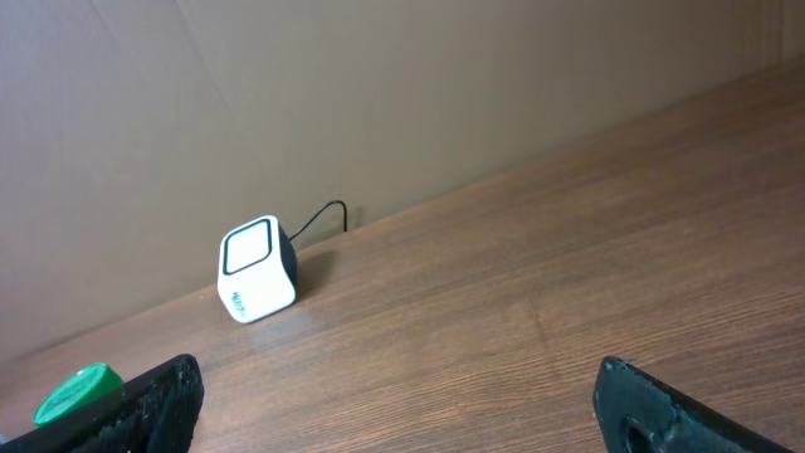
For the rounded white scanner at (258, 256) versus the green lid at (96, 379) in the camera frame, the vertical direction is up.
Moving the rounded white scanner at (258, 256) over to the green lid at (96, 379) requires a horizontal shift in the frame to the left.
